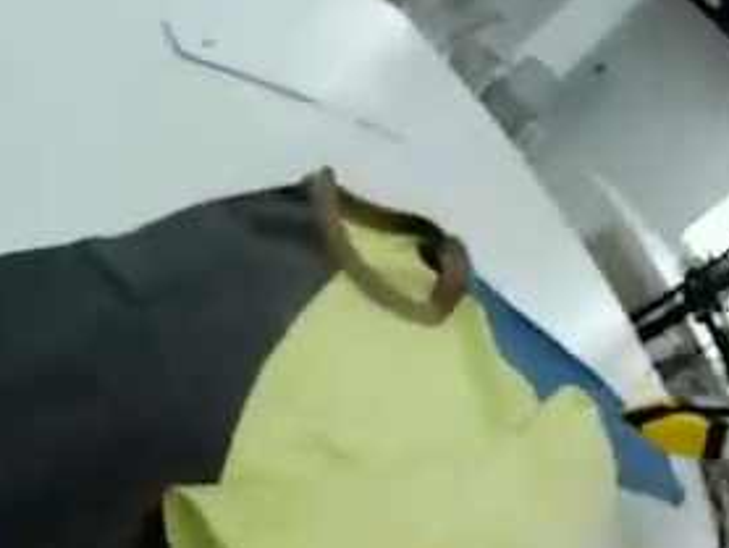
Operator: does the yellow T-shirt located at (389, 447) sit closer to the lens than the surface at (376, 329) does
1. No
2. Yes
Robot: 2
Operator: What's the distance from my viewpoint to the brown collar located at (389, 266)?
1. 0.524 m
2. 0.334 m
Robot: 2
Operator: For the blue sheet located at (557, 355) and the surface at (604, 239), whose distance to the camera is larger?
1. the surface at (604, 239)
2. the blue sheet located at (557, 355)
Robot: 1
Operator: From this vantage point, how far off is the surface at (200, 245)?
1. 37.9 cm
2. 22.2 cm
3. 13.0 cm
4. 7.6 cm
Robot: 2
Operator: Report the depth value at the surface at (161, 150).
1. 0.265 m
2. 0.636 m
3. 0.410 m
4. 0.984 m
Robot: 1
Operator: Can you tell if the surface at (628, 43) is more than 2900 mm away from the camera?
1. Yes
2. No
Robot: 1
